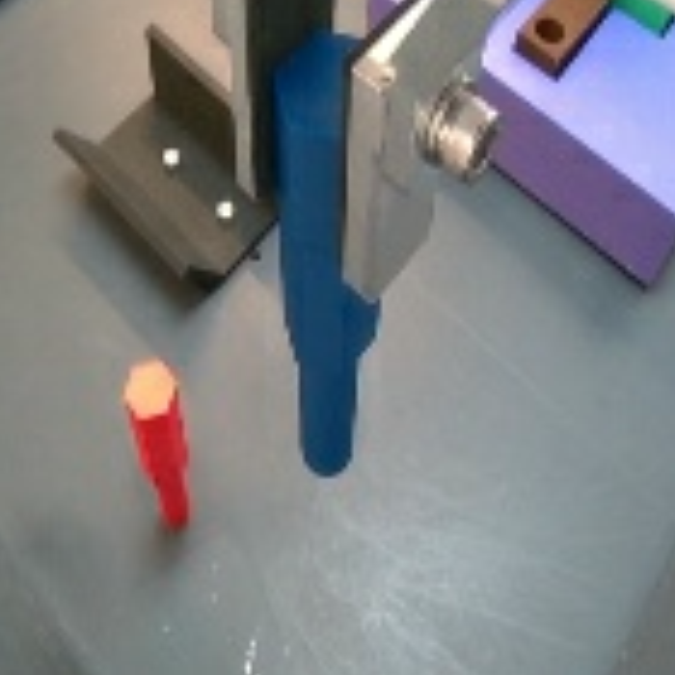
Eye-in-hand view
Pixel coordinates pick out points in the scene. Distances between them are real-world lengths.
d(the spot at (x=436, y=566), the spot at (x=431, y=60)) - 12.5 inches
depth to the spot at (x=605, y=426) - 17.5 inches
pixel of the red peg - (x=161, y=445)
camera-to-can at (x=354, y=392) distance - no can visible
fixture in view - 1
